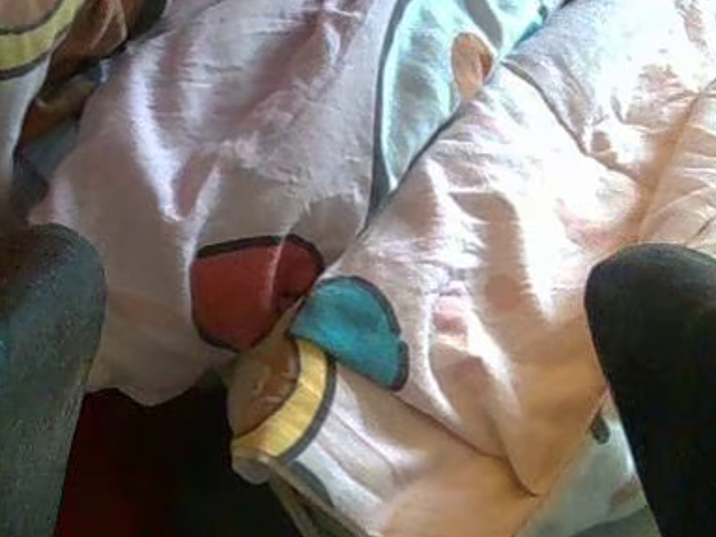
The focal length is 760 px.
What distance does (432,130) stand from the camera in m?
0.323

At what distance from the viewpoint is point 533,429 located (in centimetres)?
28.2

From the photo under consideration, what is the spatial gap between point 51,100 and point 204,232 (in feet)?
0.299

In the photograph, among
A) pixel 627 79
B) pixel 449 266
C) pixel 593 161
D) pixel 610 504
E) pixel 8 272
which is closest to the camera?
pixel 8 272

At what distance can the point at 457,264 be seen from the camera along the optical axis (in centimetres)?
29.9

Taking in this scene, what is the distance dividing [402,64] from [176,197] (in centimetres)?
11.7

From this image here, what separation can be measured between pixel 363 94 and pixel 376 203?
1.71 inches

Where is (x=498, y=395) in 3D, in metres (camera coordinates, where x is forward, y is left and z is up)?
(0.280, -0.050, -0.046)

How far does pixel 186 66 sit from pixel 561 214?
17.0cm

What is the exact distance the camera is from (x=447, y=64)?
330 mm

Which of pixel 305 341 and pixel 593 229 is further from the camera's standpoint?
pixel 593 229

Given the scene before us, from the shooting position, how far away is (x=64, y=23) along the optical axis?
252 mm

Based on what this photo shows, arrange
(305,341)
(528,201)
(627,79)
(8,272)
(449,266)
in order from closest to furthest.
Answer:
(8,272), (305,341), (449,266), (528,201), (627,79)

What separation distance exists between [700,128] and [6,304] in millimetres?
357

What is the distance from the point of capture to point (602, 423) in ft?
0.774

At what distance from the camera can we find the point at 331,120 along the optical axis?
0.950ft

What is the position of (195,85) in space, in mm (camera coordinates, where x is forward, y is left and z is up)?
(285, 63, 71)

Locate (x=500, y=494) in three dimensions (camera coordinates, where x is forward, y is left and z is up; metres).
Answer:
(0.274, -0.049, -0.080)

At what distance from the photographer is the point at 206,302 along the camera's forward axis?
28.5 centimetres

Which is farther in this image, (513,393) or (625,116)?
(625,116)

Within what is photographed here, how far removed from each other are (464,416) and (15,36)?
8.07 inches

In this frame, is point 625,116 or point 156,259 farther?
point 625,116

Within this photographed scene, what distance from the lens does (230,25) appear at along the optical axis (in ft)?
0.974
